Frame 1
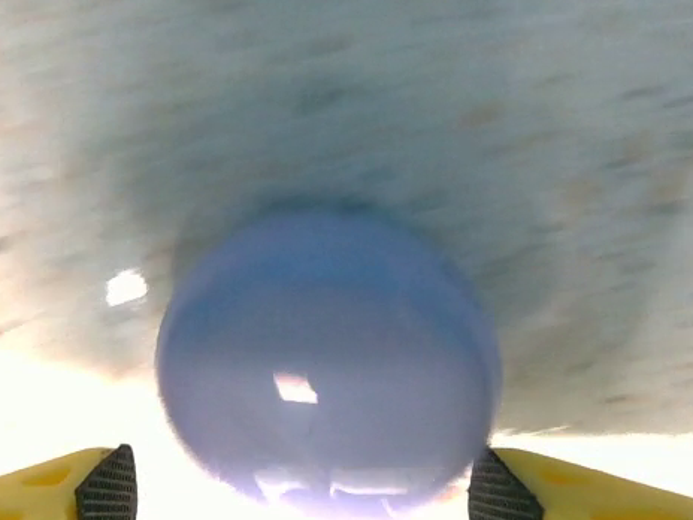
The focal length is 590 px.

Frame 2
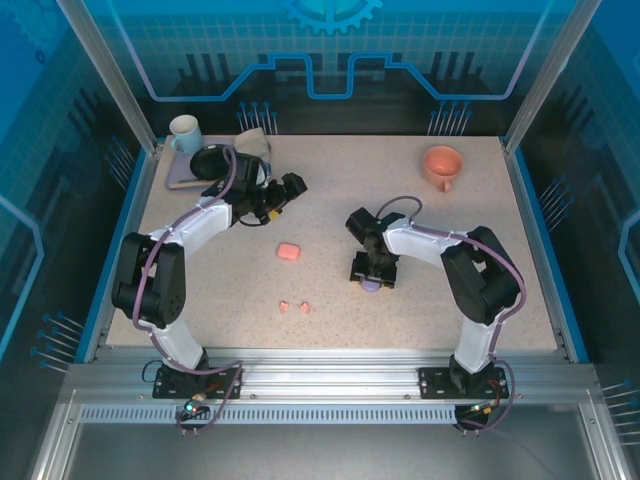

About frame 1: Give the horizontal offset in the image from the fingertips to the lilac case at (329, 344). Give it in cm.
It comes to 0.4 cm to the right.

